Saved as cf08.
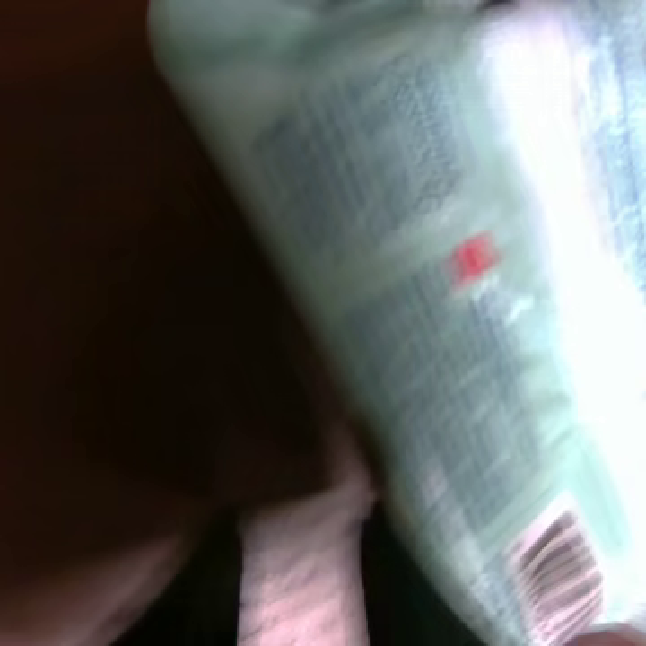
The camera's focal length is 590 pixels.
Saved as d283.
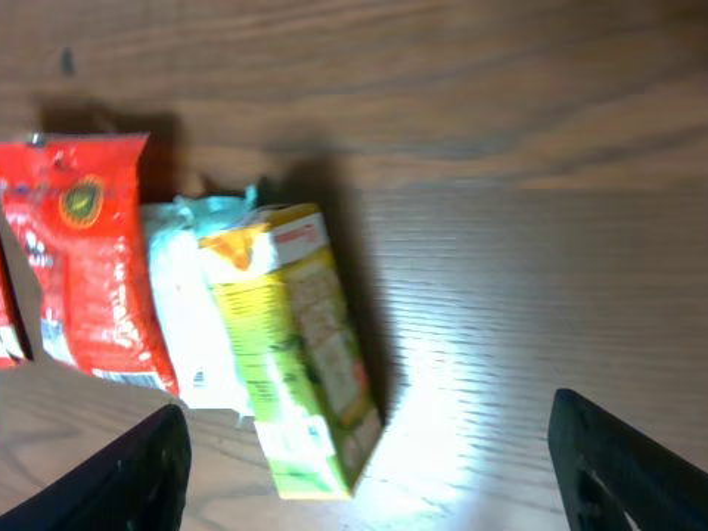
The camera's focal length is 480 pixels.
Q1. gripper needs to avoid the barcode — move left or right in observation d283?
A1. right

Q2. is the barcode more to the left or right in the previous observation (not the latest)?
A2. right

